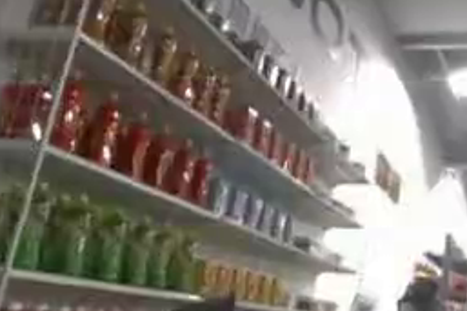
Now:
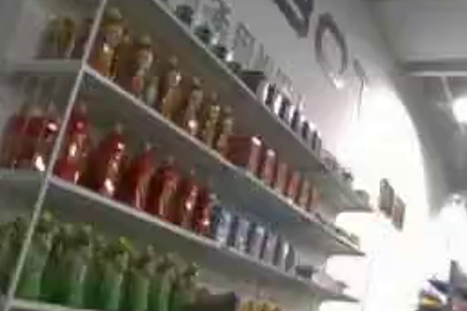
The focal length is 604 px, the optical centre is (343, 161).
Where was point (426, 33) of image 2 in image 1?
[422, 5]
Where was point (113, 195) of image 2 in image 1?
[110, 165]
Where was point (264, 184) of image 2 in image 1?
[261, 156]
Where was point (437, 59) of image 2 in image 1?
[433, 31]
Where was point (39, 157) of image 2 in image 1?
[34, 126]
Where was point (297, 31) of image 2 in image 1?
[292, 2]
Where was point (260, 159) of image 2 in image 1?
[257, 130]
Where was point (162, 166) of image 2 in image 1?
[159, 136]
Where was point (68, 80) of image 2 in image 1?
[62, 48]
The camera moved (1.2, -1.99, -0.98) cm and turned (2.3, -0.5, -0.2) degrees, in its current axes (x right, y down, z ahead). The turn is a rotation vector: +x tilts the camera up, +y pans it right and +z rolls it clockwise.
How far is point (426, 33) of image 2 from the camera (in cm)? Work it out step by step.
In image 1: (422, 5)
Lens distortion: small
Corrected for the turn = (422, 5) rotated by (-2.3, 0.5, 0.2) degrees = (427, 31)
Disparity in y = 31 − 33 = -2 px, too small to triangulate
Estimated depth ≈ 517.6 cm
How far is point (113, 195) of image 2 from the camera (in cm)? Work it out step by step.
In image 1: (110, 165)
Lens distortion: small
Corrected for the turn = (110, 165) rotated by (-2.3, 0.5, 0.2) degrees = (116, 188)
Disparity in y = 188 − 195 = -7 px, too small to triangulate
Estimated depth ≈ 184.0 cm
